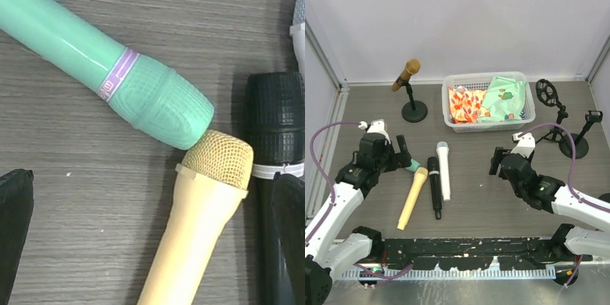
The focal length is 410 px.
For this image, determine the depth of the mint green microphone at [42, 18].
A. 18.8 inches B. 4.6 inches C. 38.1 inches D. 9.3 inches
D.
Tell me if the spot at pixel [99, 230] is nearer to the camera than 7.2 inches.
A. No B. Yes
A.
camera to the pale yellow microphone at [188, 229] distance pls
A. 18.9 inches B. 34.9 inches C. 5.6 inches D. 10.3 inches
D.
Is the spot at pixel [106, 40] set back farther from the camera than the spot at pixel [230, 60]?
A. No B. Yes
A.
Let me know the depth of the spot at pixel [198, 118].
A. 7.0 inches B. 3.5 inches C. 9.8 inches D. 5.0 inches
C.
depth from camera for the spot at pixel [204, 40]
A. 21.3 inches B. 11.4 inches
B.
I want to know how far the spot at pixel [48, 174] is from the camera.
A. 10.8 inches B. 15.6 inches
A.
